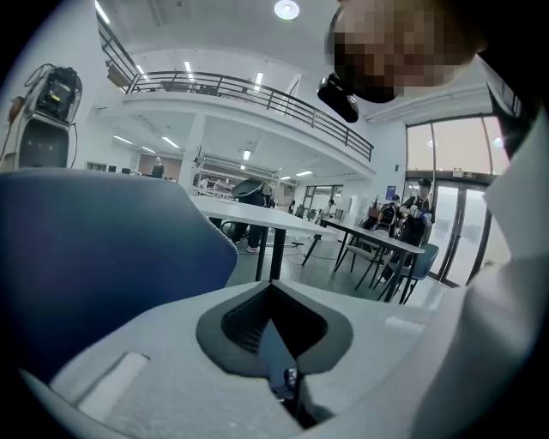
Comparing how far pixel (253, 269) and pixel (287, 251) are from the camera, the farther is pixel (287, 251).
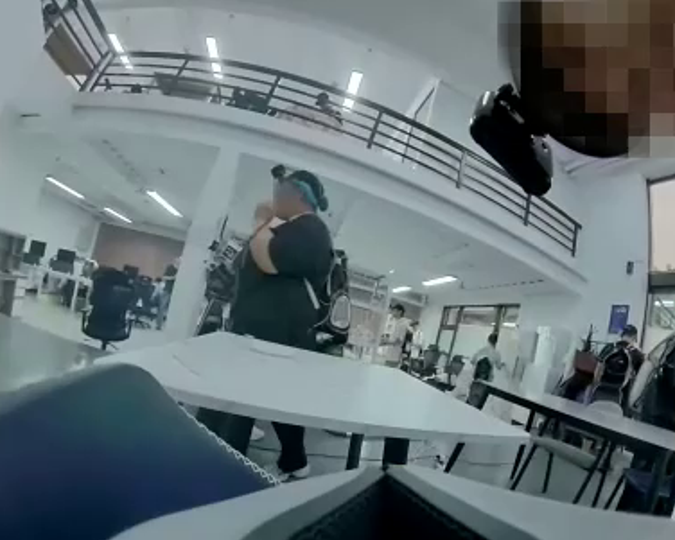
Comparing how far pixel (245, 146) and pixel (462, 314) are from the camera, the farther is pixel (462, 314).
